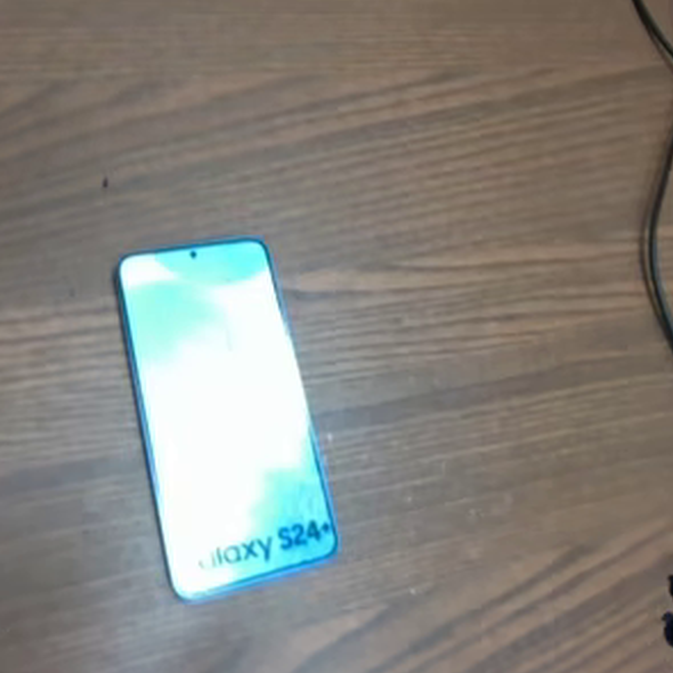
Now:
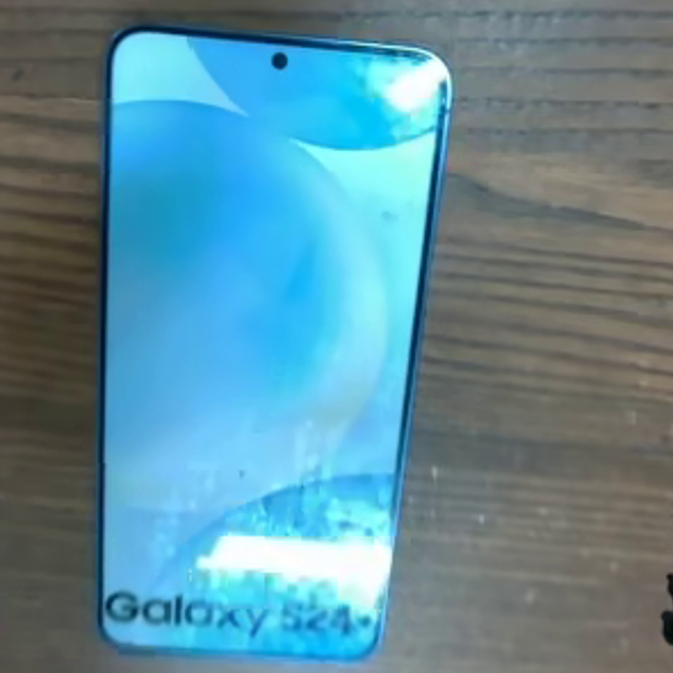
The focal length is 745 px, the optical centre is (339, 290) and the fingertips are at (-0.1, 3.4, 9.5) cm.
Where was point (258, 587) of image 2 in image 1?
[261, 525]
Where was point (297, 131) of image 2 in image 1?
[209, 282]
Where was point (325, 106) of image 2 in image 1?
[217, 270]
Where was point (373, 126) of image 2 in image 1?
[239, 273]
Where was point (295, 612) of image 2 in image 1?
[285, 534]
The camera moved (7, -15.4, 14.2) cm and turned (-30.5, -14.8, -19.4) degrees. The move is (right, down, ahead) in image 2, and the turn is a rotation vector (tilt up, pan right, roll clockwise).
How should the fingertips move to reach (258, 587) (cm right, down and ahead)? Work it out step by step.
Same point in image 1: (261, 525)
Lens distortion: small
Corrected for the turn = (261, 525) rotated by (30.5, 14.8, 19.4) degrees = (450, 118)
Shift in y = 118 − 587 = -469 px
Pixels from centre = 118 − 290 = -172 px
Depth = (focal length × move down − pixels from centre × move ahead) / shift = (745 × (-15.4) − (-172) × 14.2) / (-469) = (-11473 − (-2442.4)) / (-469) = -9030.6 / (-469) = 19.3 cm
Right of the camera = (x − centre x) × depth / focal length = (258 − 339) × 19.3 / 745 = -2.1 cm
Down from the camera = (y − centre y) × depth / focal length = (587 − 290) × 19.3 / 745 = 7.7 cm
Offset = (right, down, depth) − fingertips = (-2.1, 7.7, 19.3) − (-0.1, 3.4, 9.5) = (-2.0, 4.3, 9.8) cm
Between the fingers? no
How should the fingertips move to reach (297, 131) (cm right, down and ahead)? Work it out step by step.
Same point in image 1: (209, 282)
Lens distortion: small
Corrected for the turn = (209, 282) rotated by (30.5, 14.8, 19.4) degrees = (487, -169)
Shift in y = -169 − 131 = -300 px
Pixels from centre = -169 − 290 = -459 px
Depth = (focal length × move down − pixels from centre × move ahead) / shift = (745 × (-15.4) − (-459) × 14.2) / (-300) = (-11473 − (-6517.8)) / (-300) = -4955.2 / (-300) = 16.5 cm
Right of the camera = (x − centre x) × depth / focal length = (297 − 339) × 16.5 / 745 = -0.9 cm
Down from the camera = (y − centre y) × depth / focal length = (131 − 290) × 16.5 / 745 = -3.5 cm
Offset = (right, down, depth) − fingertips = (-0.9, -3.5, 16.5) − (-0.1, 3.4, 9.5) = (-0.8, -6.9, 7.0) cm
Between the fingers? no
